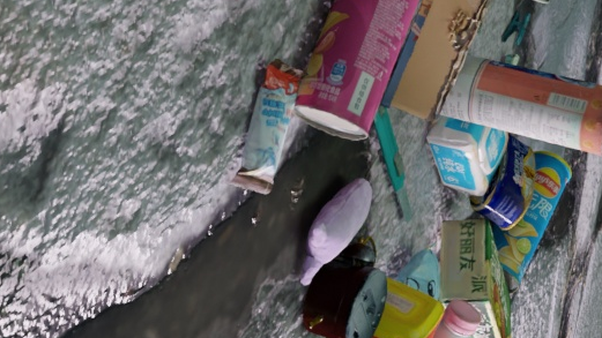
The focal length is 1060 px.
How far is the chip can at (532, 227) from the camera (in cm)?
151.1
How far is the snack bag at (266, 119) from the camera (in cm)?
83.0
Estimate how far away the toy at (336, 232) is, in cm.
98.0
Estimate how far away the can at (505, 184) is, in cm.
130.2
